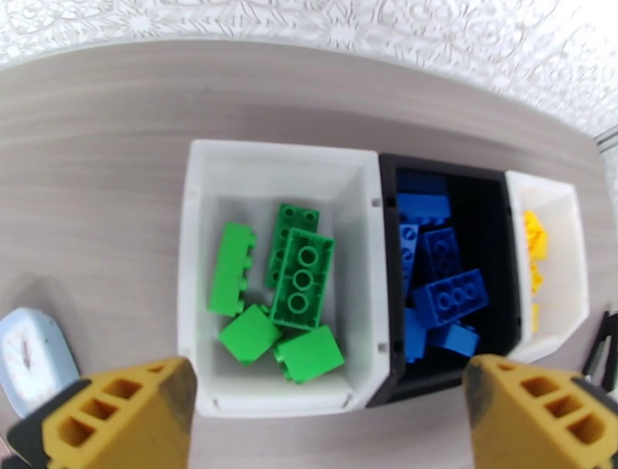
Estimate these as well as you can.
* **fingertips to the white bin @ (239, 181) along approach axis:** 0.157 meters
